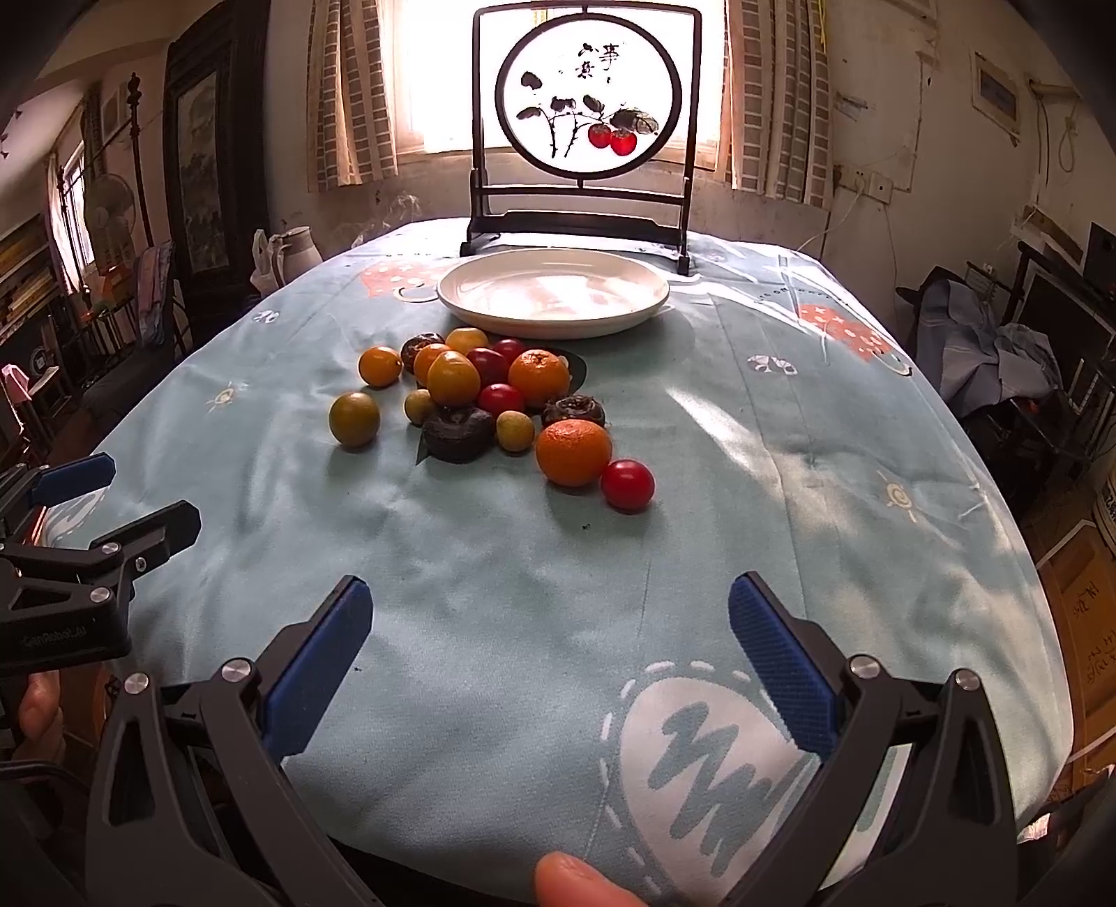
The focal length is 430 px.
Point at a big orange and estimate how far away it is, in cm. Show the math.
Location: (575, 448)
Edge pixels: (536, 453), (611, 453)
Size in the image = 611 − 536 = 75 px
True size ≈ 4.3 cm
Depth = focal length × true size ÷ size in the image = 430 × 4.3 ÷ 75 = 24.7 cm
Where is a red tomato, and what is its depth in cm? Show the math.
Location: (497, 398)
Edge pixels: (477, 403), (522, 395)
Size in the image = √((522 − 477)² + (403 − 395)²) = 46 px
True size ≈ 3.2 cm
Depth = focal length × true size ÷ size in the image = 430 × 3.2 ÷ 46 = 29.9 cm
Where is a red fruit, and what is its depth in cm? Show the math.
Location: (626, 480)
Edge pixels: (601, 485), (654, 485)
Size in the image = 654 − 601 = 53 px
True size ≈ 3.0 cm
Depth = focal length × true size ÷ size in the image = 430 × 3.0 ÷ 53 = 24.3 cm
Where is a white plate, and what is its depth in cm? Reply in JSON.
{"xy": [540, 294], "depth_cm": 47.4}
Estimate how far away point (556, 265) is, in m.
0.532
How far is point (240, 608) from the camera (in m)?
0.175
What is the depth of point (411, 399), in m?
0.296
